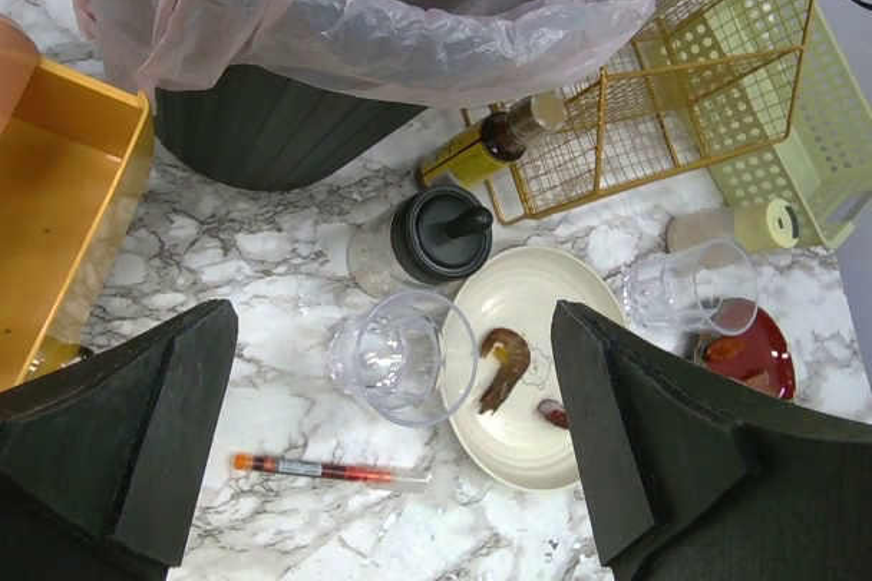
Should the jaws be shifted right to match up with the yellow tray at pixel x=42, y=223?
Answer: No
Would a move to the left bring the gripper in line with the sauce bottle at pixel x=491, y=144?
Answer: No
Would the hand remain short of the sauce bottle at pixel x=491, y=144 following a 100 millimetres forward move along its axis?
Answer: Yes
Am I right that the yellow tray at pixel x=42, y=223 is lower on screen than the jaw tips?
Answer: No
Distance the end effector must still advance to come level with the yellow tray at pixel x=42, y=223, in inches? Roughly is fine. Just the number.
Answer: 4
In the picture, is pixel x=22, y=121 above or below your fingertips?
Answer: Above
